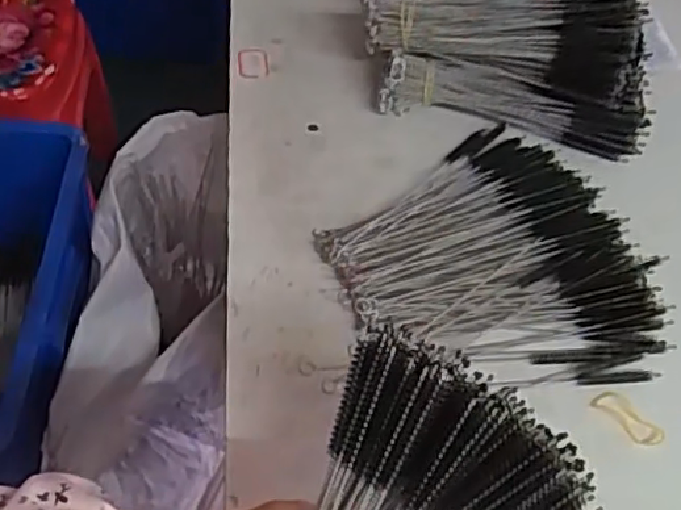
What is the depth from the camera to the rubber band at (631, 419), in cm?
49.0
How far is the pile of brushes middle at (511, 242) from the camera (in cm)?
55.4
